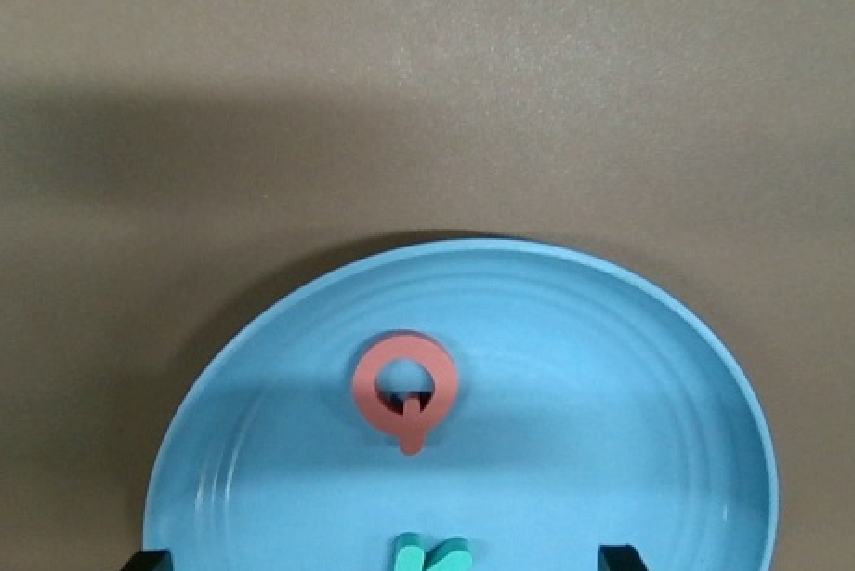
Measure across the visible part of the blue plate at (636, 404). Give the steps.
Actual size ≈ 19.1 cm
Opposite edges: (149, 488), (777, 488)
Apparent size = 777 - 149 = 628 px
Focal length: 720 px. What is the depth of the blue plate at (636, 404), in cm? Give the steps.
Distance = focal length × actual size / apparent size = 720 × 19.1 / 628 = 21.9 cm
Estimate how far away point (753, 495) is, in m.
0.23
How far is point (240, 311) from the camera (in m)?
0.22
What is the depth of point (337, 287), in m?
0.20
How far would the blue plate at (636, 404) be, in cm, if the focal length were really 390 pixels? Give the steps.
Distance = focal length × actual size / apparent size = 390 × 19.1 / 628 = 11.9 cm
